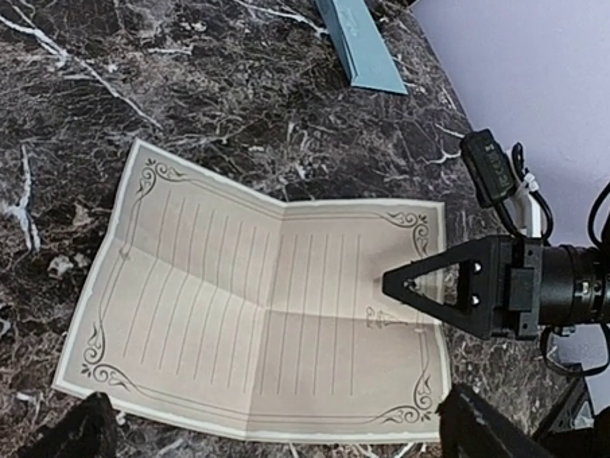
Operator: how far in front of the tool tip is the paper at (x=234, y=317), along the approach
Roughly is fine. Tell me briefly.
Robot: About 18 centimeters.
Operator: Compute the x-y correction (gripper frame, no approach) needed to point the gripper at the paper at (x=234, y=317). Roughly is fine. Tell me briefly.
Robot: Move 3 centimeters to the left and 13 centimeters down.
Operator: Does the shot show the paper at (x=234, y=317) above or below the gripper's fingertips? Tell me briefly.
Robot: The paper at (x=234, y=317) appears above the gripper's fingertips in the shot.
